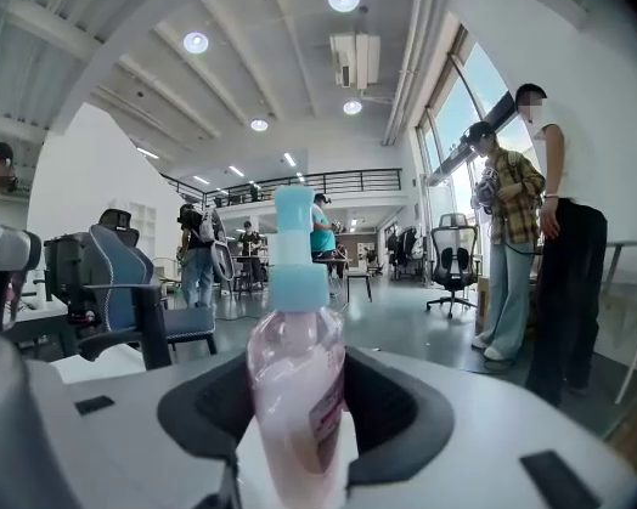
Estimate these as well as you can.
The point at <280, 92> and the point at <373, 153> differ in depth, and the closer of them is the point at <280, 92>.
The direct distance between the point at <426, 225> and the point at <354, 124> works out to 4.27 metres.
The 3D distance between the point at <373, 153> and the point at <306, 216> comes to 6.61 metres.
In this image, the point at <438, 157> is behind the point at <306, 216> by roughly 3.45 metres.
